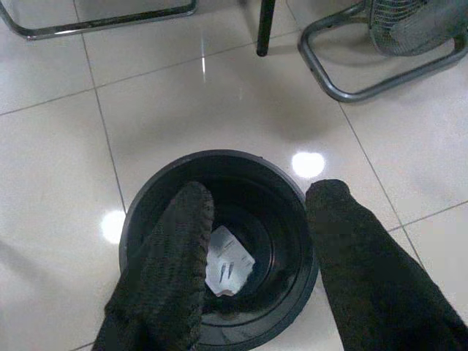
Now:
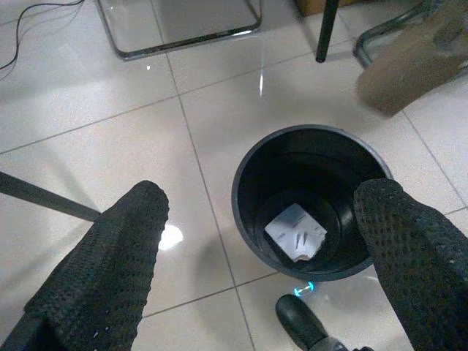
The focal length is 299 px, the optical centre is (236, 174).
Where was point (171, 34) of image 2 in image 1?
[89, 10]
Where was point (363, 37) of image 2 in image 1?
[309, 29]
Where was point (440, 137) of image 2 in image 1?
[382, 148]
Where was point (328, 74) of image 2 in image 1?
[270, 71]
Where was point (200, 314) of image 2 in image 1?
out of view
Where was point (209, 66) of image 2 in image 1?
[133, 54]
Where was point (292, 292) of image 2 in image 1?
hidden
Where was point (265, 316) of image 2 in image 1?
out of view
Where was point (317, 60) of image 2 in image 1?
[258, 53]
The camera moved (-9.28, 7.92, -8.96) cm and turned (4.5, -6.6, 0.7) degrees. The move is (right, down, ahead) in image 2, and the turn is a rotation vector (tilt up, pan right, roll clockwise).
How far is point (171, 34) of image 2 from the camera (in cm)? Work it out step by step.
In image 1: (89, 10)
Lens distortion: small
With the camera's turn undone = (89, 10) rotated by (-4.5, 6.6, -0.7) degrees = (132, 48)
Disparity in x = 132 - 171 = -39 px
Pixels from centre = 132 - 236 = -104 px
Depth = (focal length * move right - pixels from centre * move ahead) / disparity = (299 * (-9.28) - (-104) * (-8.96)) / (-39) = (-2774.72 - 931.84) / (-39) = -3706.56 / (-39) = 95.0 cm
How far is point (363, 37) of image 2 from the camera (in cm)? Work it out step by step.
In image 1: (309, 29)
Lens distortion: small
With the camera's turn undone = (309, 29) rotated by (-4.5, 6.6, -0.7) degrees = (342, 52)
Disparity in x = 342 - 363 = -21 px
Pixels from centre = 342 - 236 = 106 px
Depth = (focal length * move right - pixels from centre * move ahead) / disparity = (299 * (-9.28) - 106 * (-8.96)) / (-21) = (-2774.72 - (-949.76)) / (-21) = -1824.96 / (-21) = 86.9 cm
